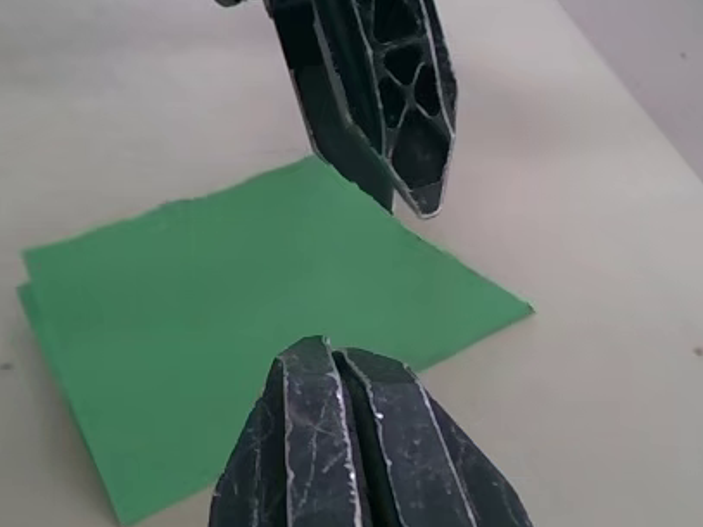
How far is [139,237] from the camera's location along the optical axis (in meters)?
0.197

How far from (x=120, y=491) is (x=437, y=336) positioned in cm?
10.1

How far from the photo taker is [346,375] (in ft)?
0.265

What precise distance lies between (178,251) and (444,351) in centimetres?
8.4

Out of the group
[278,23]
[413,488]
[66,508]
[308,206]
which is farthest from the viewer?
[308,206]

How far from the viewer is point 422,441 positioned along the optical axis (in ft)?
0.229

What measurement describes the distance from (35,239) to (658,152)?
0.808 ft

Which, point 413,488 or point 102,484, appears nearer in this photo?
point 413,488

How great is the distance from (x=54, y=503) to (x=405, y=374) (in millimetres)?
109

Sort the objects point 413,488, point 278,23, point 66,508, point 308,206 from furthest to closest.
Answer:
point 308,206, point 278,23, point 66,508, point 413,488

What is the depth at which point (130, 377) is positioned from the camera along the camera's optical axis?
170 millimetres

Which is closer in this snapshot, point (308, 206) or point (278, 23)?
point (278, 23)

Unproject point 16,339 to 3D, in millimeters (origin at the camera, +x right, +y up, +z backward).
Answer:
(-87, -20, -168)

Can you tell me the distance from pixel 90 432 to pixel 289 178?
10.5 centimetres

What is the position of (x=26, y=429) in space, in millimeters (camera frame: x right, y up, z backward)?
(-78, -40, -156)

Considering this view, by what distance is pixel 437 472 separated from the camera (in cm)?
6.7

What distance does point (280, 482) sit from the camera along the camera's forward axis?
0.062m

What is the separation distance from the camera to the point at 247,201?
21.6 cm

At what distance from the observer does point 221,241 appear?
0.203m

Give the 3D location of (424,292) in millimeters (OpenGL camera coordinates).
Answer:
(22, -9, -214)

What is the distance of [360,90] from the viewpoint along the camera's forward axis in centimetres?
15.4

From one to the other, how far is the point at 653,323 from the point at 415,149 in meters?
0.125

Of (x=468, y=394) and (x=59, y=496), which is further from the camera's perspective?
(x=468, y=394)
